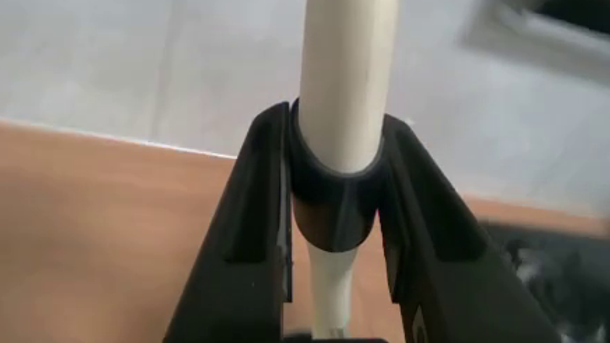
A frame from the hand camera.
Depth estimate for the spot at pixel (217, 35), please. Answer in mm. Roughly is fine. 547 millimetres
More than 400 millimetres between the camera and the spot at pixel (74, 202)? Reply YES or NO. YES
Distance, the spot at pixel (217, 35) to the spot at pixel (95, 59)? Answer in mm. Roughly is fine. 186 millimetres
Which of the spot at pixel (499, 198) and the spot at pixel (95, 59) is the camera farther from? the spot at pixel (499, 198)
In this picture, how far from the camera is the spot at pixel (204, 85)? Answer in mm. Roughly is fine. 620 millimetres
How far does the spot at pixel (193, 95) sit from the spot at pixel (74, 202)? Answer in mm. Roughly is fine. 213 millimetres
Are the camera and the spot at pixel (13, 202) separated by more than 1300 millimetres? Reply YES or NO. NO
